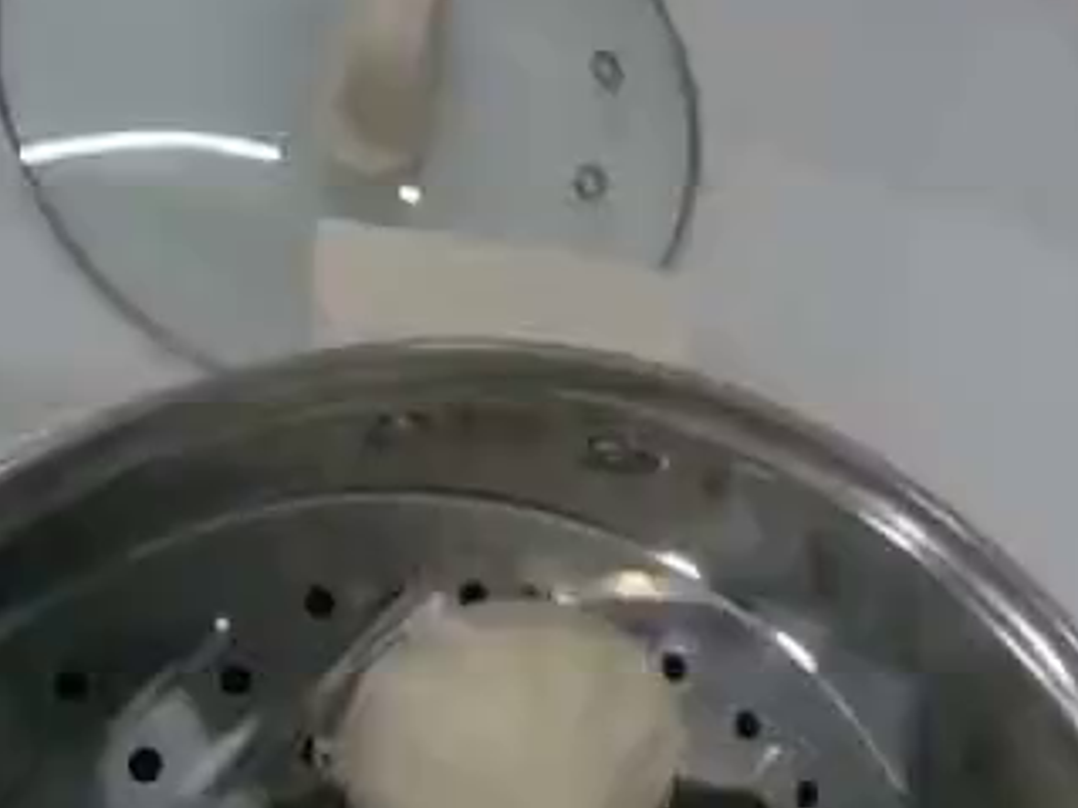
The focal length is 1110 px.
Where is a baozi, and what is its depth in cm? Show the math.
Location: (501, 762)
Opposite edges: (332, 758), (680, 758)
Apparent span = 680 - 332 = 348 px
True span ~ 6.4 cm
Depth = focal length * true span / apparent span = 1110 * 6.4 / 348 = 20.4 cm
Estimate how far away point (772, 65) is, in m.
0.511
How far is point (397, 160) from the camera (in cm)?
42.6
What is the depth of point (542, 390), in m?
0.181
